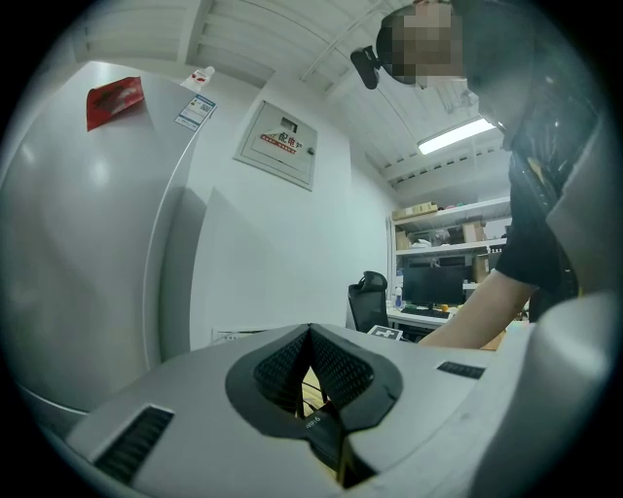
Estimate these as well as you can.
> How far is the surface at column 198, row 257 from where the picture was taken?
That's 19.6 in.
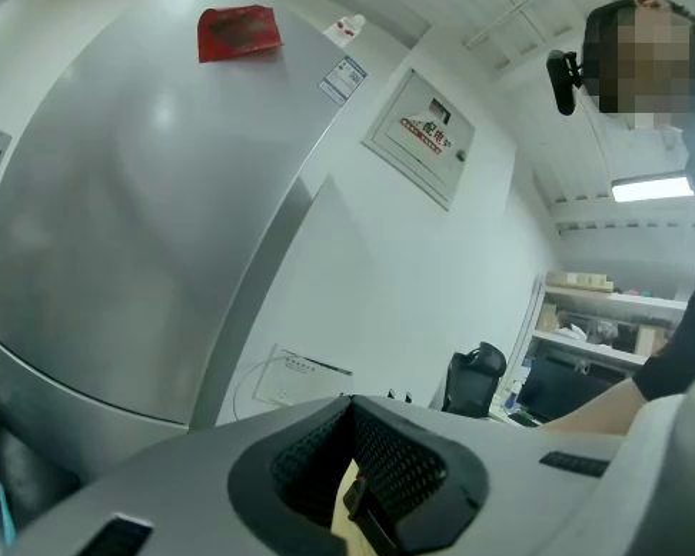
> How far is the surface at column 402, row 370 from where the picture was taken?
That's 34.3 in.
